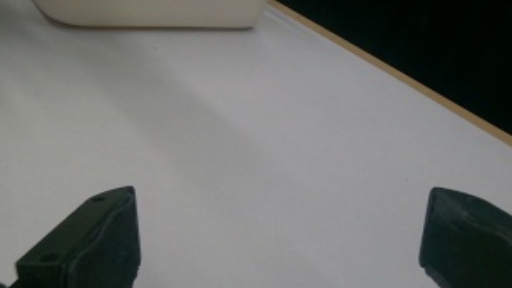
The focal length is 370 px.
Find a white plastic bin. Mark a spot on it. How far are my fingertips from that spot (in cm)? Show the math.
Where the fingertips would meet: at (277, 203), depth ≈ 11.2 cm
White plastic bin: at (164, 4), depth ≈ 34.8 cm
Forward = object depth − fingertip depth = 34.8 − 11.2 = 23.6 cm
Right of the fingertips ≈ -8.9 cm
Down from the fingertips ≈ -17.7 cm
Distance = √(forward² + right² + down²) = √(23.6² + (-8.9)² + (-17.7)²) = 30.8 cm
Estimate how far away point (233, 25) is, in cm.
41.2
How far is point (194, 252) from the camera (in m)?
0.18
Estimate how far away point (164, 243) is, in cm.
17.5
